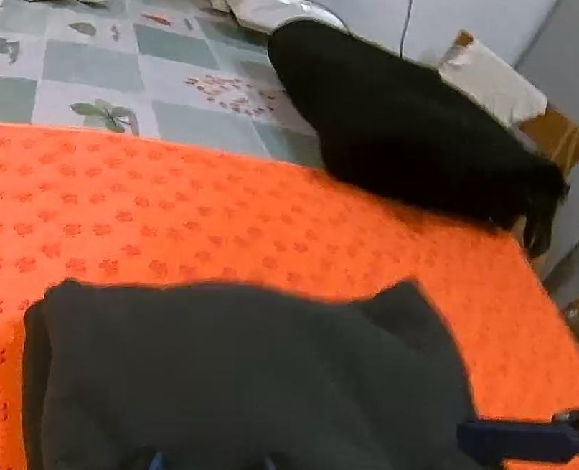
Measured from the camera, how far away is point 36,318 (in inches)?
7.61

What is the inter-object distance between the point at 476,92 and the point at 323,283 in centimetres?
96.5

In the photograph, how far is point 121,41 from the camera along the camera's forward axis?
1.761ft

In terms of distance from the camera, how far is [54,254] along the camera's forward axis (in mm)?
267

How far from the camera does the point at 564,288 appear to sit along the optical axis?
1.197 metres

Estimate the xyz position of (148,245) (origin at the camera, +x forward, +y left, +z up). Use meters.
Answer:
(0.299, 0.080, -0.005)

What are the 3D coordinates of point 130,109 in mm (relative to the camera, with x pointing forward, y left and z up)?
(421, 126, 106)

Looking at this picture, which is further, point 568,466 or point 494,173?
point 494,173

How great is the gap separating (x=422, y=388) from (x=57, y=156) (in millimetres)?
262

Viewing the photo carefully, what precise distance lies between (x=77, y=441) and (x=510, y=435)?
7.42 inches

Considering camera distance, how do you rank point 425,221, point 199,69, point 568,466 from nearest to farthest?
point 568,466 < point 425,221 < point 199,69

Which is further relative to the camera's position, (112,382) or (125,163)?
(125,163)

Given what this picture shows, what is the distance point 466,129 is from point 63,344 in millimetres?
407

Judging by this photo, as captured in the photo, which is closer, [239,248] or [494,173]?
[239,248]

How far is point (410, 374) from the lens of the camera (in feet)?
0.751

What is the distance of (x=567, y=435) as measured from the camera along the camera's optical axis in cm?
21.0

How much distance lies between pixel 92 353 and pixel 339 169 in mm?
328

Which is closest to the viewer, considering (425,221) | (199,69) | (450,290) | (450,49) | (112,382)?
(112,382)

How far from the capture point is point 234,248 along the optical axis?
335mm

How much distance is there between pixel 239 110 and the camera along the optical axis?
1.665ft

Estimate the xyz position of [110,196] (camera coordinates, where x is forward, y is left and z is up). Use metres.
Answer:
(0.318, 0.109, 0.026)

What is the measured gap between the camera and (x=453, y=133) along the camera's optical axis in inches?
17.75

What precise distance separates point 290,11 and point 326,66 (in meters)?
0.210
